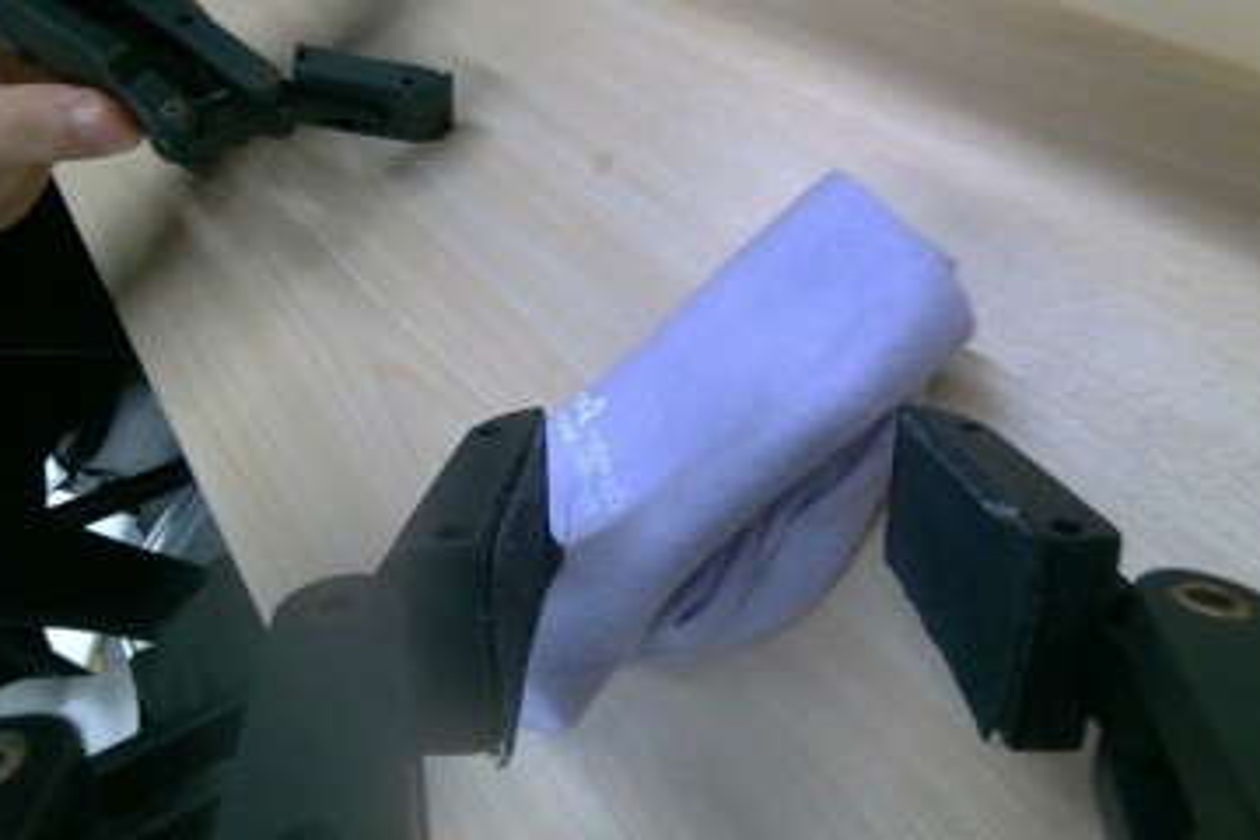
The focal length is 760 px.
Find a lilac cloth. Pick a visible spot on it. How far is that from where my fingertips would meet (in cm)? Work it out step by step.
Where the fingertips would meet: pixel (713, 463), depth ≈ 11.2 cm
Lilac cloth: pixel (719, 453), depth ≈ 11.7 cm
Ahead = object depth - fingertip depth = 11.7 - 11.2 = 0.5 cm
Right of the fingertips ≈ 0.1 cm
Down from the fingertips ≈ -0.1 cm
Straight-line distance = √(ahead² + right² + down²) = √(0.5² + 0.1² + (-0.1)²) = 0.5 cm
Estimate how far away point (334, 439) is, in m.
0.21
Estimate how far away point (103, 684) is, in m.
0.32
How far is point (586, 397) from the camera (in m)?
0.12
